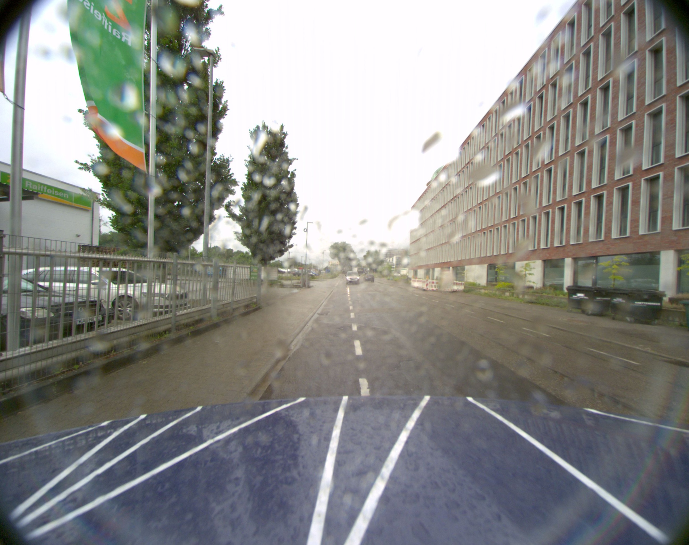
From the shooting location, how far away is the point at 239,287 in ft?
26.0

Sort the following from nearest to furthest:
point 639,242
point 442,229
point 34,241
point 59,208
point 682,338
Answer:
point 682,338
point 639,242
point 34,241
point 59,208
point 442,229

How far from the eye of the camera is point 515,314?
12.0 meters

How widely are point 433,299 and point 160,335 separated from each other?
17.0 metres

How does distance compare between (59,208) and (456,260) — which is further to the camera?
(456,260)

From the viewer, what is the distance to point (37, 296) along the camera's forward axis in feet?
9.58

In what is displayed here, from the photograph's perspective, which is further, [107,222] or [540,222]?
[540,222]

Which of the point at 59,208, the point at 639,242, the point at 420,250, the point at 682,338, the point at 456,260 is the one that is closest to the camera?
the point at 682,338

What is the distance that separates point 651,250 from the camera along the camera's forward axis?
12.3m

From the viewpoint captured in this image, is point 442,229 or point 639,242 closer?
point 639,242

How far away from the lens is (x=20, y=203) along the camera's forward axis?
699 inches

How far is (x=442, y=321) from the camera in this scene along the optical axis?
28.8 ft

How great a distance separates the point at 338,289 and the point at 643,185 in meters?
21.3

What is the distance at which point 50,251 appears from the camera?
64.4 ft

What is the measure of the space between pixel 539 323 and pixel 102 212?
16.5 m

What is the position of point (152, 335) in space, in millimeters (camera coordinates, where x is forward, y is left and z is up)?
(4590, 3671, -1143)

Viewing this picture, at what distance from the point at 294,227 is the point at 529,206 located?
2091 centimetres

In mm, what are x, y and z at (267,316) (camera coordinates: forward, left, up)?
(8717, 2815, -1487)

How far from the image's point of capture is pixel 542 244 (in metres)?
19.6

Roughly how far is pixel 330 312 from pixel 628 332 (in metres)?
11.1

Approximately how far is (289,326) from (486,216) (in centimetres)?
2933

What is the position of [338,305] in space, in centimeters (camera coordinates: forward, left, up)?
(1296, 41, -161)

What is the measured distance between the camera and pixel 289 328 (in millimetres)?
7337
